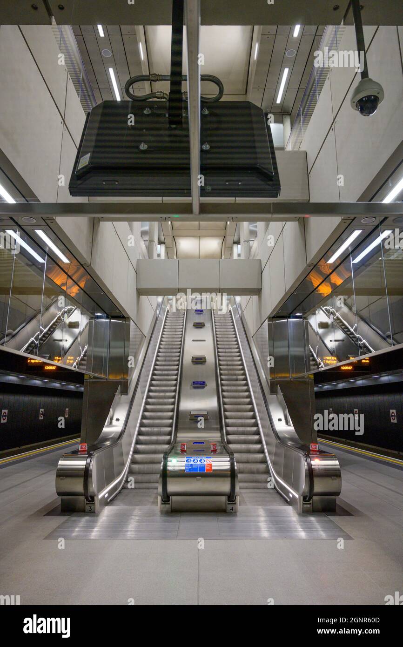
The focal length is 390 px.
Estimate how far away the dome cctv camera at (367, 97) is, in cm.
311.5
